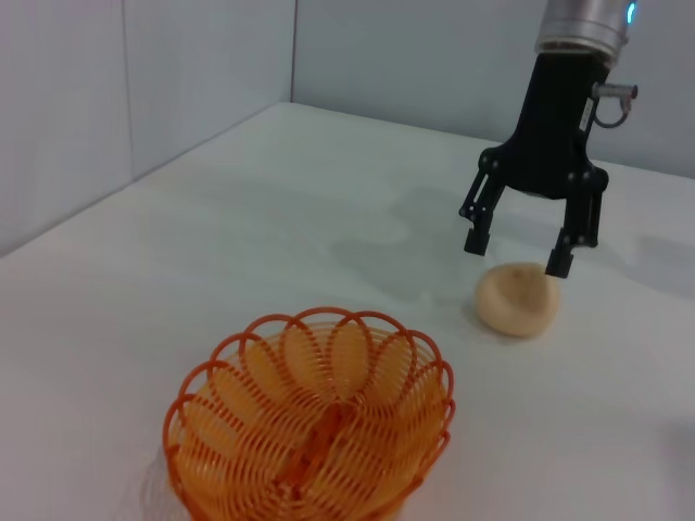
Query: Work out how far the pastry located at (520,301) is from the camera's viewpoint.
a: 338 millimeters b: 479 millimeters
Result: b
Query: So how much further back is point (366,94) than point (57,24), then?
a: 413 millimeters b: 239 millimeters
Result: a
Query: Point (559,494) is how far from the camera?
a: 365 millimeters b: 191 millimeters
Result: a
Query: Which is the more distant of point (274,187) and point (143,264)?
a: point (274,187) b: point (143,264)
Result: a
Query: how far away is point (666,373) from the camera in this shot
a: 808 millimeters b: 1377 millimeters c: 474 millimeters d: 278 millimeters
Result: c
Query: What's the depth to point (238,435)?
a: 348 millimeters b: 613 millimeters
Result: a
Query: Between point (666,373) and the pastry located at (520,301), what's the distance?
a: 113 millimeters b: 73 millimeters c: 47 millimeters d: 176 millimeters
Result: a
